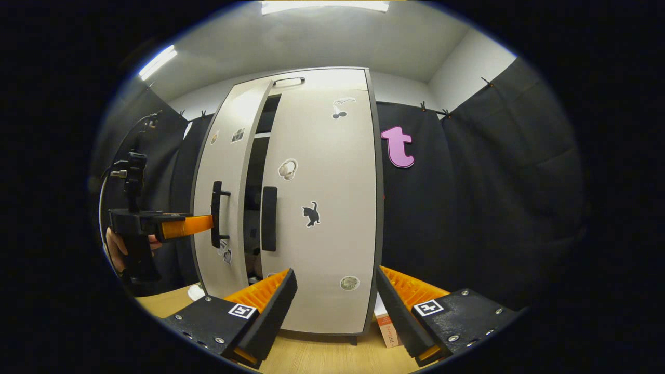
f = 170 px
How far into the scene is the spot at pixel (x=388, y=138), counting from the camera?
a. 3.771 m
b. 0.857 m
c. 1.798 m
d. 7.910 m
b.
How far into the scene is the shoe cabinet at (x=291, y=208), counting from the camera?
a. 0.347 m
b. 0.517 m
a.
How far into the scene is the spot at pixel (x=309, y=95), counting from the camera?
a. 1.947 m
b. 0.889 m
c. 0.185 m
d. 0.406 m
d.
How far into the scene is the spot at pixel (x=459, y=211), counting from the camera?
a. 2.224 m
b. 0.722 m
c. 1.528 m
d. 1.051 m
b.
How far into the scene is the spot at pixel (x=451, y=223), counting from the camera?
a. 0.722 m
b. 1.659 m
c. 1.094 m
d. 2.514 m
a.
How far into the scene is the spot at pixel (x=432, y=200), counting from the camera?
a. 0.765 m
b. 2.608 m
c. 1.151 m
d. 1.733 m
a.
